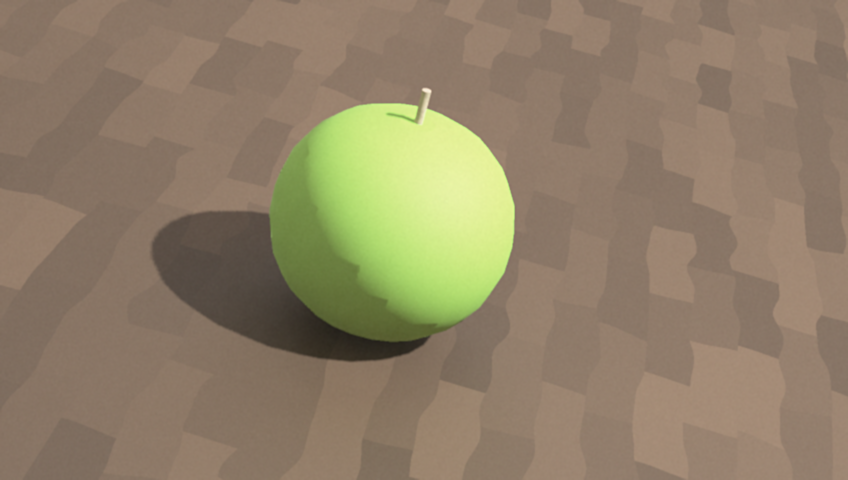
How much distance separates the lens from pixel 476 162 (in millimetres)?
434

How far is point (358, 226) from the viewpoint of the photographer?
418 millimetres

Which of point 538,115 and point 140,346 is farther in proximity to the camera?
point 538,115

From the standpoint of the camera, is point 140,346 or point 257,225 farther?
point 257,225

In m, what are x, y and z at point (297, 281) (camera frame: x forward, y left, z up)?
(0.436, 0.035, -0.012)

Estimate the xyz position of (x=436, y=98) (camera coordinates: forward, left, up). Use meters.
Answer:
(0.612, -0.005, 0.055)

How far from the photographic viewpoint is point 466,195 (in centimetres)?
42.6

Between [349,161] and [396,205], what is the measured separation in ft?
0.061

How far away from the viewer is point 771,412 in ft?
1.557

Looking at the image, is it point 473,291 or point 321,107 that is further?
point 321,107

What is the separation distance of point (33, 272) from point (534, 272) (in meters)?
0.162

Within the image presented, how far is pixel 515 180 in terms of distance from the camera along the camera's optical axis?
1.861 ft

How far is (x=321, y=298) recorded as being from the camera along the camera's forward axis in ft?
1.417

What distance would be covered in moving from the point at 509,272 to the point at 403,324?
85 millimetres

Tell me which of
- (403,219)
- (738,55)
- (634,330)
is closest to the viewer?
(403,219)

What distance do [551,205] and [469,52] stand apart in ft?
0.410

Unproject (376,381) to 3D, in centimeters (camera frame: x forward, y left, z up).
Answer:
(43.9, 1.3, -4.0)

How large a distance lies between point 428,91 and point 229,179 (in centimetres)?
11.1

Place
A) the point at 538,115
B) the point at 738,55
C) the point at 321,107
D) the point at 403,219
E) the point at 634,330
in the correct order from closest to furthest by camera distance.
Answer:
the point at 403,219
the point at 634,330
the point at 321,107
the point at 538,115
the point at 738,55

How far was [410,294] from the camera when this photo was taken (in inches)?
16.71

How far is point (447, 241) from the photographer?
42.2 cm

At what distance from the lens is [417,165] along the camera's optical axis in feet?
1.387

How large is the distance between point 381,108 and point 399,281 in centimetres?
5.3
